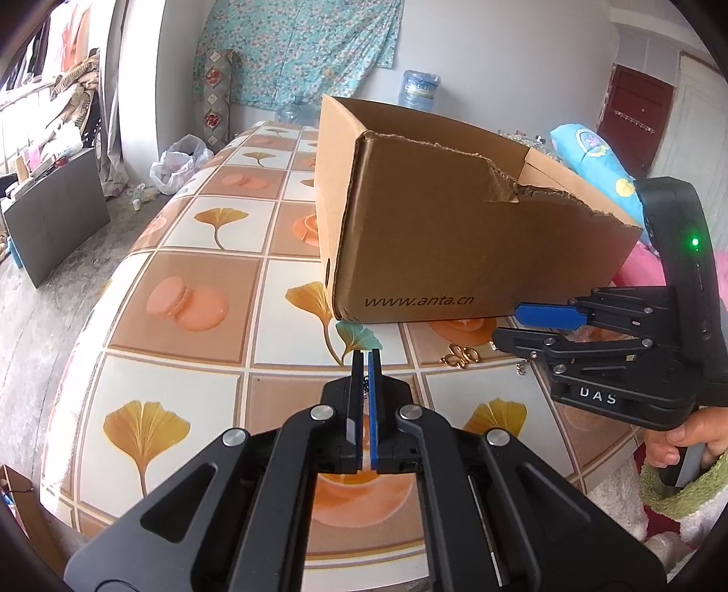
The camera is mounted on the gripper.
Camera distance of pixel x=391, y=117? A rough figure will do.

Its depth is about 28 centimetres.

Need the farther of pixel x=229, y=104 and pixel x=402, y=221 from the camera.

Farther: pixel x=229, y=104

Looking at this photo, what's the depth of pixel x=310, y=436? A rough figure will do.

Roughly 7 centimetres from the viewpoint.

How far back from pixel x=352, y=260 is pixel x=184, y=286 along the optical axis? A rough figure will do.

3 centimetres farther.

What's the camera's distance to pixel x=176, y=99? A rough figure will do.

The camera is 110 centimetres from pixel x=176, y=99.

